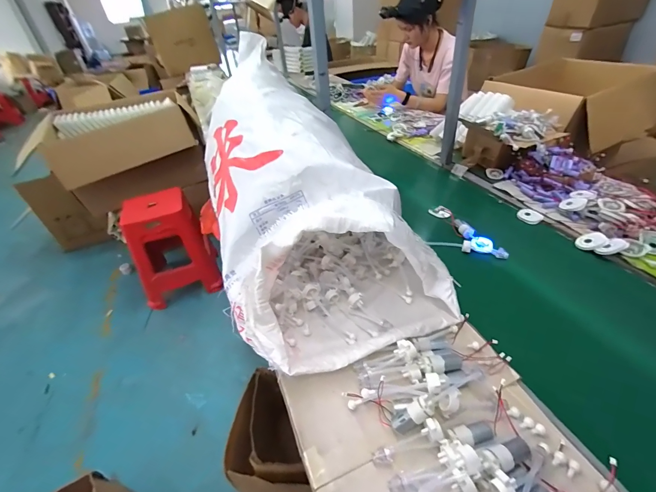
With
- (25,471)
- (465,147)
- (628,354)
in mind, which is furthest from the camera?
(25,471)

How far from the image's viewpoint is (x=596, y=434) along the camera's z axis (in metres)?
0.668

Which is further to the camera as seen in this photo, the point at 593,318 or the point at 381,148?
the point at 381,148

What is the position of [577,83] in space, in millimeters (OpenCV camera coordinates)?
(1374, -895, 1740)

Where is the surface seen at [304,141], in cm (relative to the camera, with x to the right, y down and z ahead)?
(-4.9, -21.1, 63.9)

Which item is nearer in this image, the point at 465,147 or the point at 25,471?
the point at 465,147

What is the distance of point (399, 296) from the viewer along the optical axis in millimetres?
641

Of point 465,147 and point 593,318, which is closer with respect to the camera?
point 593,318

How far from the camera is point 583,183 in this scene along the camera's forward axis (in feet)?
3.001

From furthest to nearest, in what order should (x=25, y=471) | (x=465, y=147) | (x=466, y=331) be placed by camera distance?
(x=25, y=471), (x=465, y=147), (x=466, y=331)

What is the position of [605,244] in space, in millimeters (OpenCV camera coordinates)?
(639, -2, 728)

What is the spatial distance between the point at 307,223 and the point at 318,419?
30.1cm

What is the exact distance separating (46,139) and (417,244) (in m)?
2.272

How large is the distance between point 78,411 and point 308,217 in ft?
5.798

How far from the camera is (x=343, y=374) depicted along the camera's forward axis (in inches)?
20.78

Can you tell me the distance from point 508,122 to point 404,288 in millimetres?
769

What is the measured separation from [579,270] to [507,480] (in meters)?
0.598

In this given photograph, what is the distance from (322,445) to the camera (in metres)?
0.454

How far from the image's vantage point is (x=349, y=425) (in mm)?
475

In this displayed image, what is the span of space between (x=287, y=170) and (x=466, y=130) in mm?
880

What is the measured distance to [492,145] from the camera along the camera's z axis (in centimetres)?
106.0

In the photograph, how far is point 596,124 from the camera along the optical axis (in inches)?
69.71

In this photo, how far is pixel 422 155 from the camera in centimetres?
130.9
